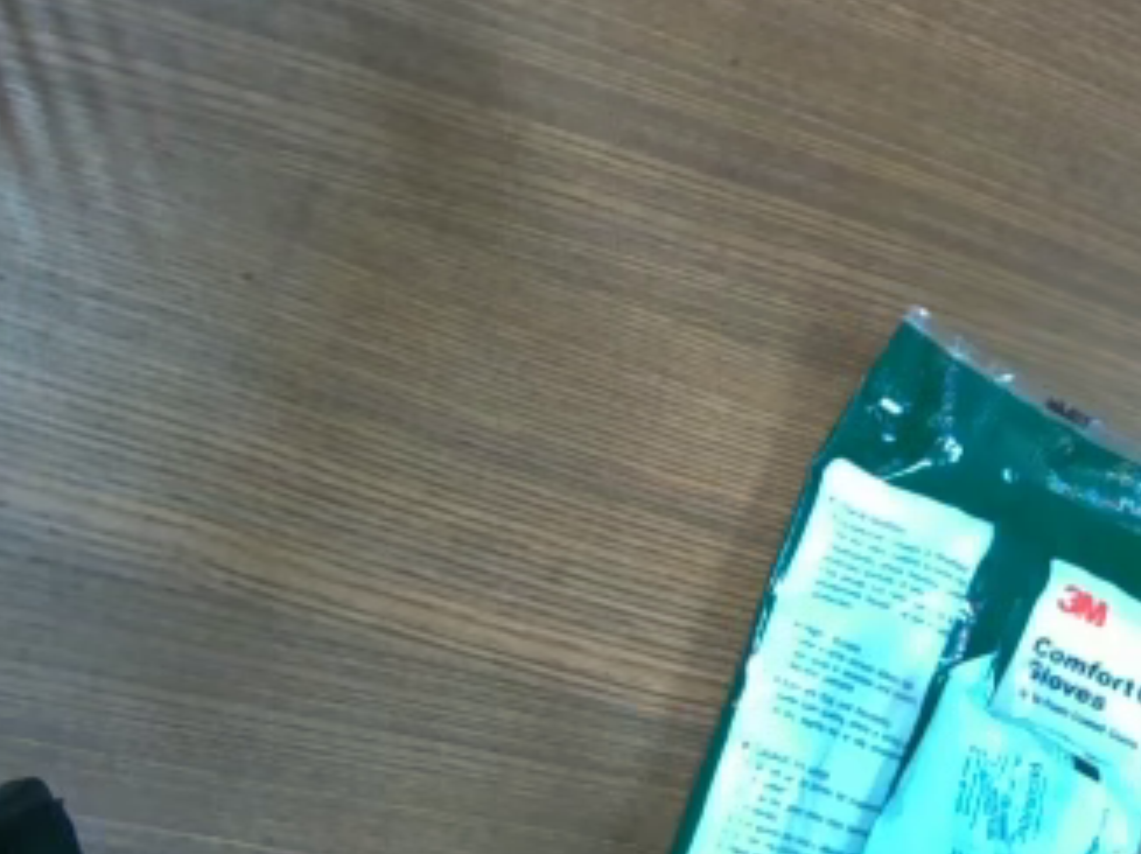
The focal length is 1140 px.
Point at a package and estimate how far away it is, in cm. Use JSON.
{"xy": [1006, 561], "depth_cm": 31.5}
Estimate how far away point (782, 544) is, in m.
0.310
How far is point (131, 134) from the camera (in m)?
0.272
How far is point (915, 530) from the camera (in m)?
0.309
